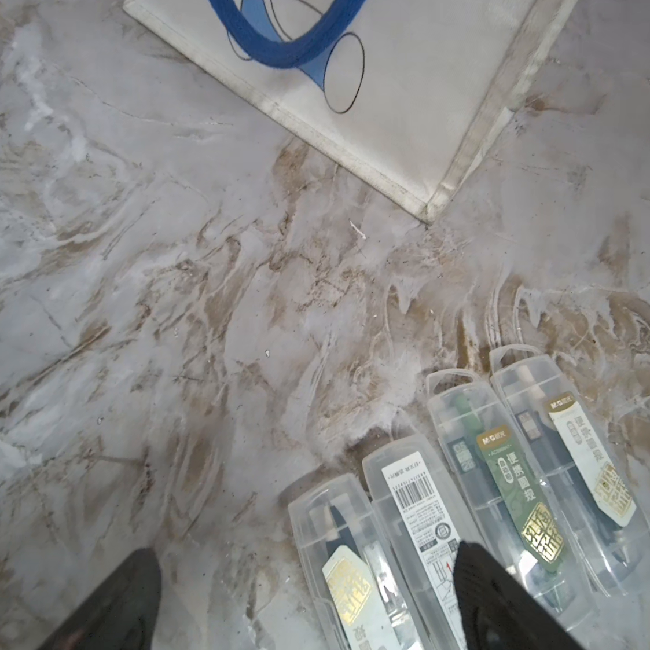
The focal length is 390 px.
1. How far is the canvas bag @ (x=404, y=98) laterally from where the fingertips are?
It's 2.3in right.
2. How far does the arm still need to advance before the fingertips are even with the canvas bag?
Around 8.5in forward.
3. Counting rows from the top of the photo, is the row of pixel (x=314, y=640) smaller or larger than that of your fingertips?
The row number is larger for pixel (x=314, y=640).
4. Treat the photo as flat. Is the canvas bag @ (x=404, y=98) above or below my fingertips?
The canvas bag @ (x=404, y=98) appears above the fingertips in the photo.
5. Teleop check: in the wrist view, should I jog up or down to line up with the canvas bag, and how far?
Estimate: 4.2in up.
